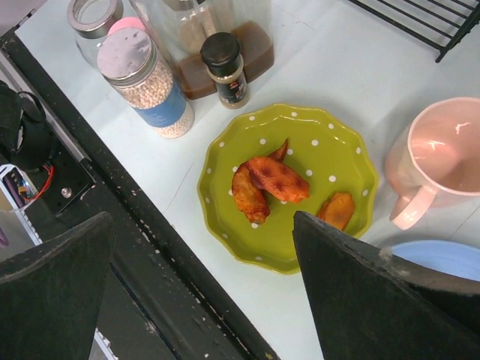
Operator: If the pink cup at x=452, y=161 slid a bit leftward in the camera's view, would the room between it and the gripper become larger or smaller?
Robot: smaller
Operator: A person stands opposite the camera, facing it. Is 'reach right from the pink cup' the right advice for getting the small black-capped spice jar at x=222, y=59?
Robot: yes
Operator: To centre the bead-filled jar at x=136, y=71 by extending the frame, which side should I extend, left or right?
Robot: left
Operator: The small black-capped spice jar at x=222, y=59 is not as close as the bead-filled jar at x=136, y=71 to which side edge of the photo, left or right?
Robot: left
